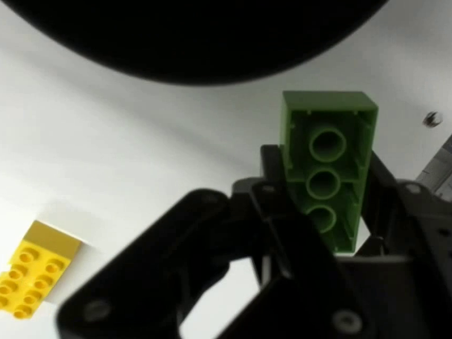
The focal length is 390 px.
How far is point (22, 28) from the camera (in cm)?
19.3
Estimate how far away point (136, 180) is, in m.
0.239
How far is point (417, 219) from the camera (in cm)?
10.2
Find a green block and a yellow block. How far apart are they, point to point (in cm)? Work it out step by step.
Green block: pixel (329, 117), depth ≈ 14.9 cm
Yellow block: pixel (46, 249), depth ≈ 23.6 cm
Offset across the image ≈ 16.9 cm
Depth offset = 23.6 - 14.9 = 8.7 cm
Total distance = √(offset across the image² + depth offset²) = √(16.9² + 8.7²) = 19.0 cm
